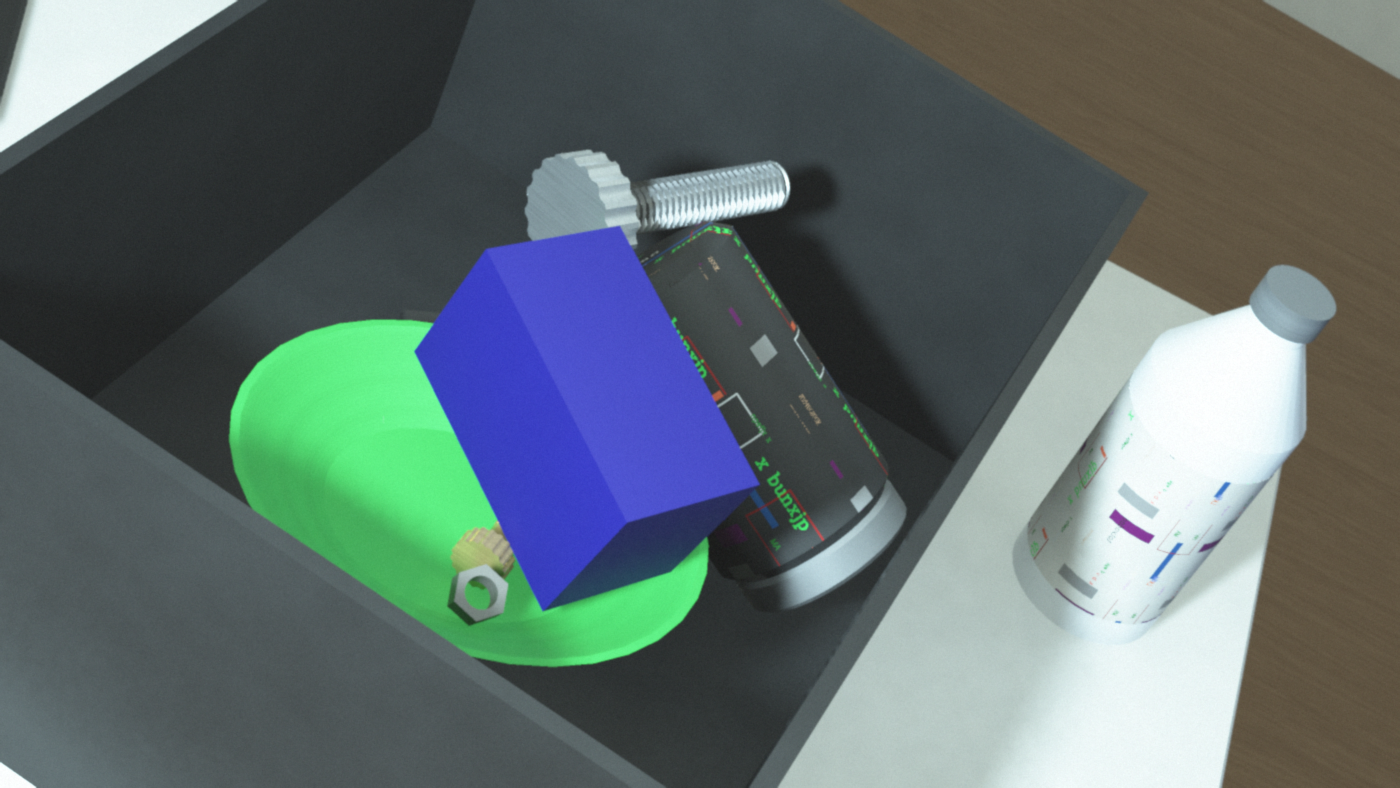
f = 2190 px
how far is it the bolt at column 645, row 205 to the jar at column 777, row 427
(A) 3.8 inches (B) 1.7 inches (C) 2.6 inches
A
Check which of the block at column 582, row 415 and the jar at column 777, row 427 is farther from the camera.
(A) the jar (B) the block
A
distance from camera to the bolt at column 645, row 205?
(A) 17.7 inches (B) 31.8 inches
B
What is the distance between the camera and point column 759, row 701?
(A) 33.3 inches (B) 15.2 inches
A
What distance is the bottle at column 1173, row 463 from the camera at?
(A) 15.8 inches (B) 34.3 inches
B
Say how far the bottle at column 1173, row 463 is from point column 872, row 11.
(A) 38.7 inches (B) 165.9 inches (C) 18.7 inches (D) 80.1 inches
D
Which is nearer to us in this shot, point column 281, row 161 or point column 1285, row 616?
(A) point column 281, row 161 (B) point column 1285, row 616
A
